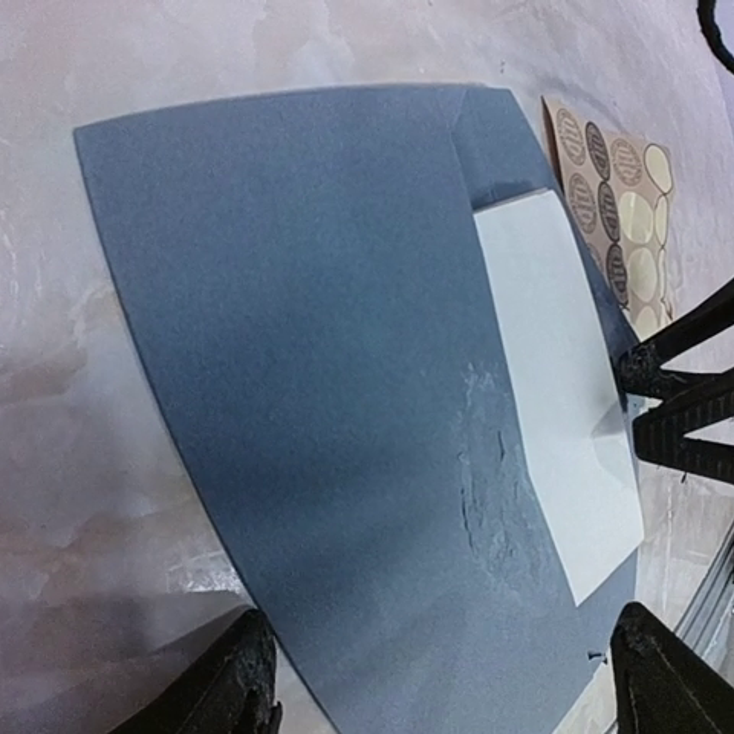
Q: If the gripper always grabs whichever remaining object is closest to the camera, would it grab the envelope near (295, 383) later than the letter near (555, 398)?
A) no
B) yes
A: A) no
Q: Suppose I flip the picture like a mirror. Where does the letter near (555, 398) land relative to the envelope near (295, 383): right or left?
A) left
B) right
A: A) left
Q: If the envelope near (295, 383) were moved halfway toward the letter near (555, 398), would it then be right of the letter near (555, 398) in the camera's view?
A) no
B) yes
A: A) no
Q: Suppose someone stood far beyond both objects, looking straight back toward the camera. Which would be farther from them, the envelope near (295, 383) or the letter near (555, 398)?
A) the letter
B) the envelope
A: B) the envelope
